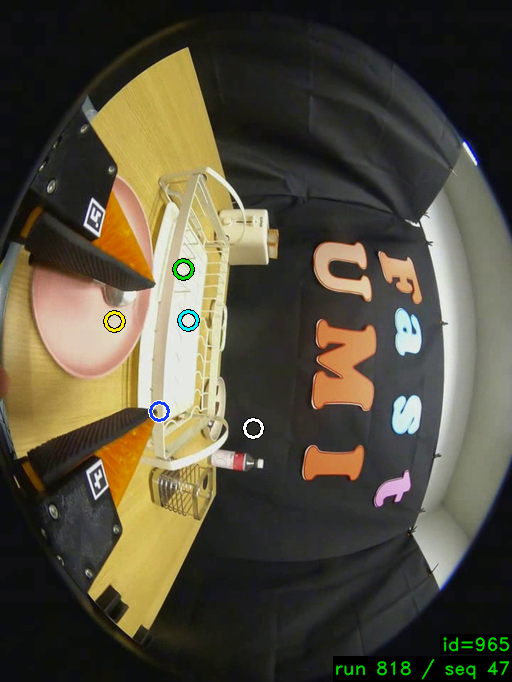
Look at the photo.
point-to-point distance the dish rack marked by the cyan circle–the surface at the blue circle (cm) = 23.9
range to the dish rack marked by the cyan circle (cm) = 43.1
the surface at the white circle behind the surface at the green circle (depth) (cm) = 42.7
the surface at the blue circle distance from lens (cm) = 22.4
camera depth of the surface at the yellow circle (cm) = 19.8
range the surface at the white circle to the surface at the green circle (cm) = 63.7
